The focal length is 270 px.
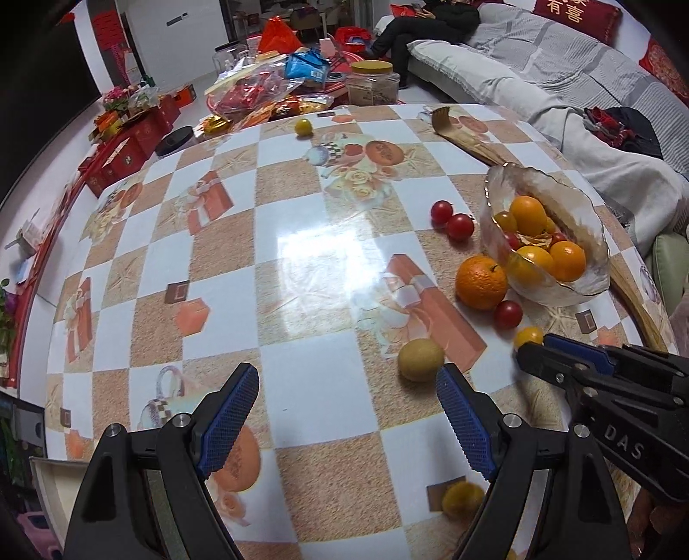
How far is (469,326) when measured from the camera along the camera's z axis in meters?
0.165

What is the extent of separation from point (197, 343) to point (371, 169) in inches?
8.66

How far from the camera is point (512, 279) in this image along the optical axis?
158 millimetres

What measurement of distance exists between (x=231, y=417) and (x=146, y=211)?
0.301m

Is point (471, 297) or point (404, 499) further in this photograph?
point (471, 297)

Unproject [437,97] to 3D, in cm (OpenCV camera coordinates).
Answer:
(67.0, -146.6, 148.9)

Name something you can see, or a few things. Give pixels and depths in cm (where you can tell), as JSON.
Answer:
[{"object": "jar", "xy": [373, 82], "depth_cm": 50.6}, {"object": "lone yellow tomato", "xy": [302, 127], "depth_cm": 27.3}, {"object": "sofa", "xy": [560, 65]}, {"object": "red tomato", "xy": [508, 315], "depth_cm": 15.2}, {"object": "glass bowl", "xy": [556, 190]}, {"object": "small yellow tomato", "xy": [529, 335], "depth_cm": 13.9}]

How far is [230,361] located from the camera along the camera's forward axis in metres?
0.163

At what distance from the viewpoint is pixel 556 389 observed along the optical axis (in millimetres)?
138

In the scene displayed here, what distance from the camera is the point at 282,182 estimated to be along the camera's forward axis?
242 millimetres

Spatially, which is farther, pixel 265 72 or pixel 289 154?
pixel 265 72

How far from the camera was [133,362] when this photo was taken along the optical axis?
16.3 centimetres

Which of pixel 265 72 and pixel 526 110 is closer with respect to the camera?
pixel 265 72

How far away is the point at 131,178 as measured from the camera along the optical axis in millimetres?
290

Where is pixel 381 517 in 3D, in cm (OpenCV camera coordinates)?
(2.0, 13.0, 11.4)

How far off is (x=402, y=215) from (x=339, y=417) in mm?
162

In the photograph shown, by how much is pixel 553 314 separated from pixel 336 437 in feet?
0.606

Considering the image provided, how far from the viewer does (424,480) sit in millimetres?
123
